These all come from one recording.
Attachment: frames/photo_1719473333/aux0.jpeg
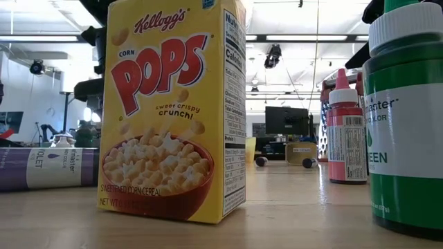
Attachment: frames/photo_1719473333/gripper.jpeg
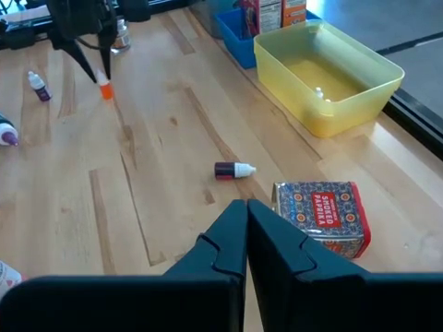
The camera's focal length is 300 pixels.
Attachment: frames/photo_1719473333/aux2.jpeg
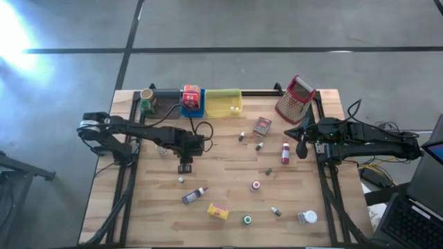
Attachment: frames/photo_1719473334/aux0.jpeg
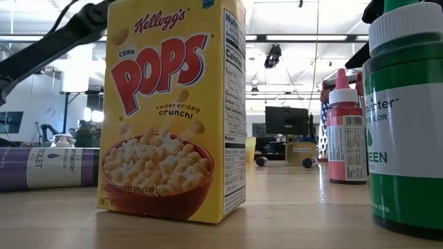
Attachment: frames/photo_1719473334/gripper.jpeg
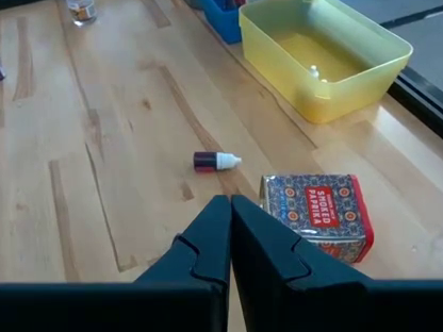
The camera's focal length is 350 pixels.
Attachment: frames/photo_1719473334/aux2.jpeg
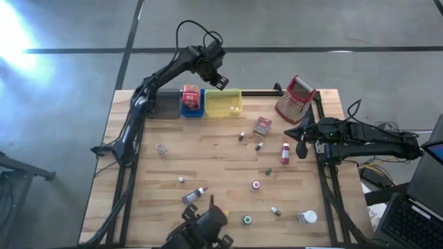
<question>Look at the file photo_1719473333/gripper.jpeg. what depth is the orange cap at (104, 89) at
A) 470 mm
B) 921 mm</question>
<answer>A)</answer>
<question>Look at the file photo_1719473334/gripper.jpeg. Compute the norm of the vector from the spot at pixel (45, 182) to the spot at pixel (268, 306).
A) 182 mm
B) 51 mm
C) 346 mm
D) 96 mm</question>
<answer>C)</answer>
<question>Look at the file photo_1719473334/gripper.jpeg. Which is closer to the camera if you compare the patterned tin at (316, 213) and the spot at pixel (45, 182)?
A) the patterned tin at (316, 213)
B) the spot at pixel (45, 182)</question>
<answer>A)</answer>
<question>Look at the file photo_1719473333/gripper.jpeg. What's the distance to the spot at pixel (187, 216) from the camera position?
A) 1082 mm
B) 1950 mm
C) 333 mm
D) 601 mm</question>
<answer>C)</answer>
